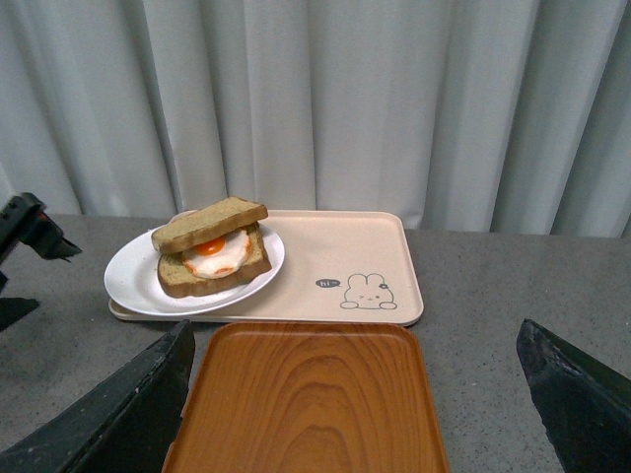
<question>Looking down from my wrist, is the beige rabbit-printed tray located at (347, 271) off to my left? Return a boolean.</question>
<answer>False</answer>
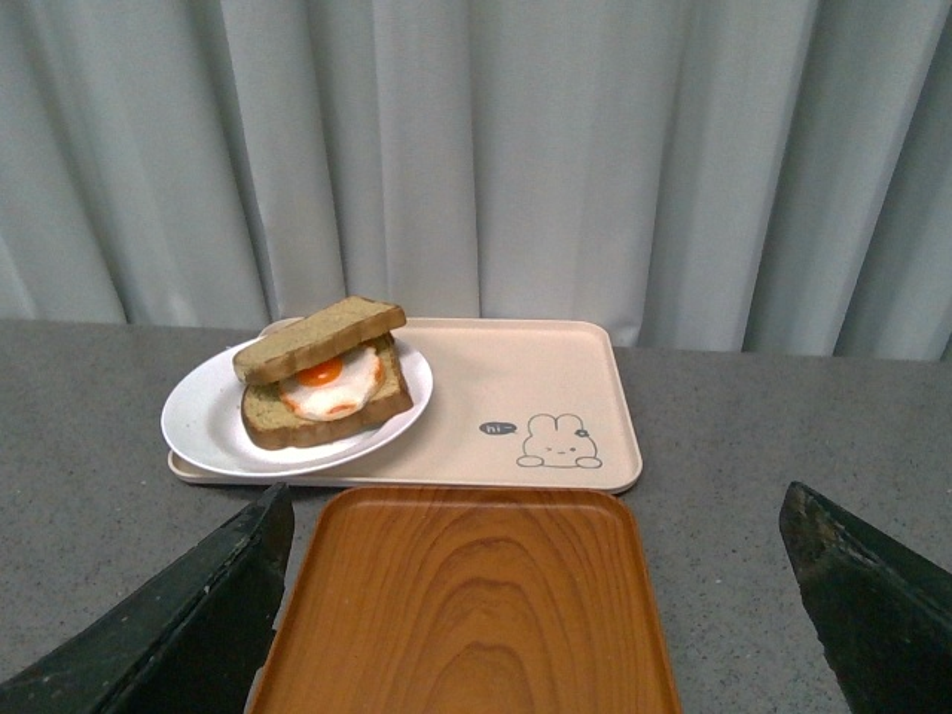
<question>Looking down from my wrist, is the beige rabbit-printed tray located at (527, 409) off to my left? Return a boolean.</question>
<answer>False</answer>
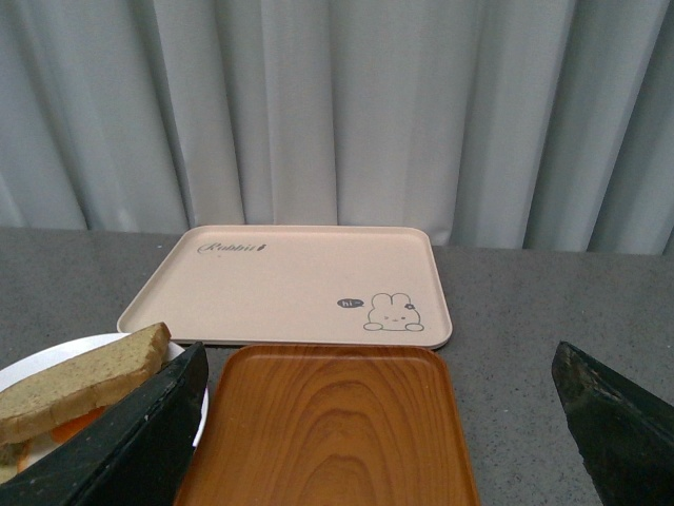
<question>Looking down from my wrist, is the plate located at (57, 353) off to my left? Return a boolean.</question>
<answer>True</answer>
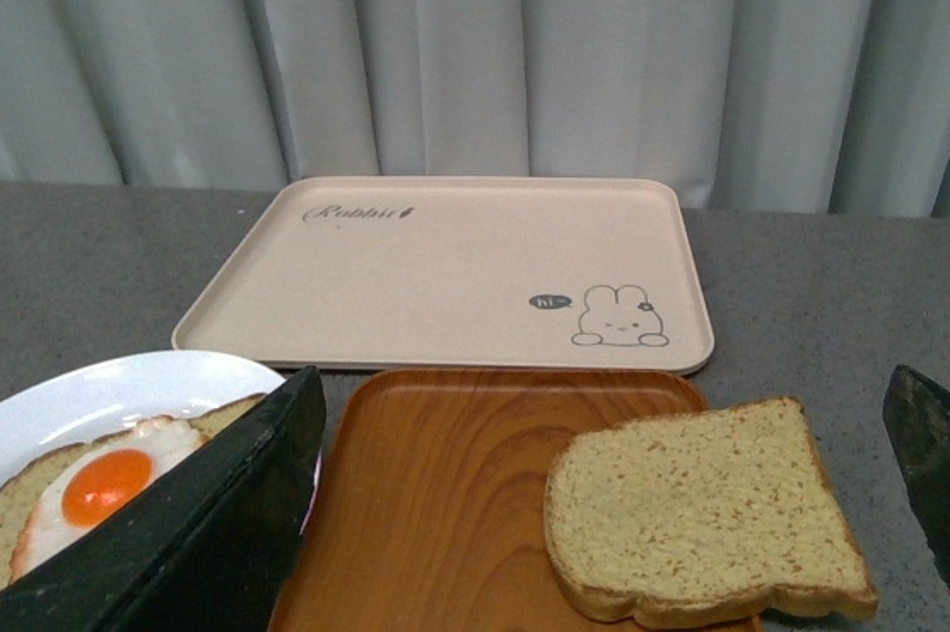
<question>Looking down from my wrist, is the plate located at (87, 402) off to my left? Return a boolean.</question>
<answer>True</answer>
